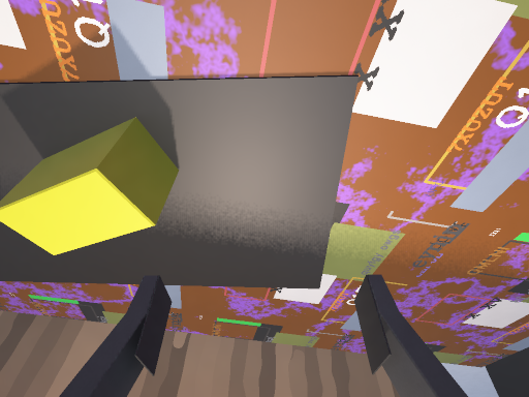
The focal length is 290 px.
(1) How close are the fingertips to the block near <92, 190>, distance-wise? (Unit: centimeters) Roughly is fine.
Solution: 12 cm
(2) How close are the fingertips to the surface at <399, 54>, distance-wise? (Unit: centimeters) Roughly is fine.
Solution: 15 cm
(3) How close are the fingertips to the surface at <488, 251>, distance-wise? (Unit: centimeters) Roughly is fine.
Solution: 28 cm
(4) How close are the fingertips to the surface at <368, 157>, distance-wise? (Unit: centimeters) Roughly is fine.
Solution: 14 cm
